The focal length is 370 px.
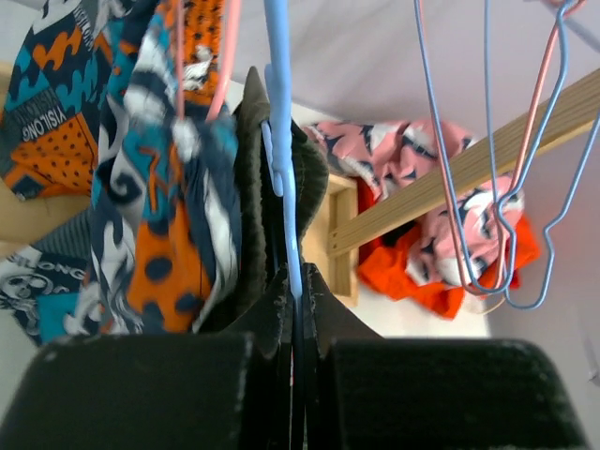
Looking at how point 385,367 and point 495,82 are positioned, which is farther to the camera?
point 495,82

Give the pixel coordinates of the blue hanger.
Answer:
[280, 141]

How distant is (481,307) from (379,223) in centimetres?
46.5

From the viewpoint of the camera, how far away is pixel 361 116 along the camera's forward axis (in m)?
0.80

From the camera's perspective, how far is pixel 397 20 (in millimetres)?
569

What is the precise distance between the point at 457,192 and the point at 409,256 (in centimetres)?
21.3

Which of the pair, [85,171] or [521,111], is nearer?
[85,171]

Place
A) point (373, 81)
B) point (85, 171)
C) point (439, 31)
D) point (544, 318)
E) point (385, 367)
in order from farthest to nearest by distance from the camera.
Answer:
point (544, 318)
point (373, 81)
point (439, 31)
point (85, 171)
point (385, 367)

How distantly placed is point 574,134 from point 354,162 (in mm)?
360

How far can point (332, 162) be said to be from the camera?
2.271ft

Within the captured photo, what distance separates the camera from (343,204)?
68.0 cm

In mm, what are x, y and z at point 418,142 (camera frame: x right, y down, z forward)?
(220, -158, 689)

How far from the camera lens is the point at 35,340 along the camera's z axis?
403mm

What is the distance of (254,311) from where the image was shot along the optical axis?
0.302 feet

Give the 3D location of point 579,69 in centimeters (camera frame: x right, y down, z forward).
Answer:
(52.3, -29.3, 67.8)

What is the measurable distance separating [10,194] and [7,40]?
240 millimetres

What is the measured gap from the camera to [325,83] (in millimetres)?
703

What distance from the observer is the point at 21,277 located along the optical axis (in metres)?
0.39
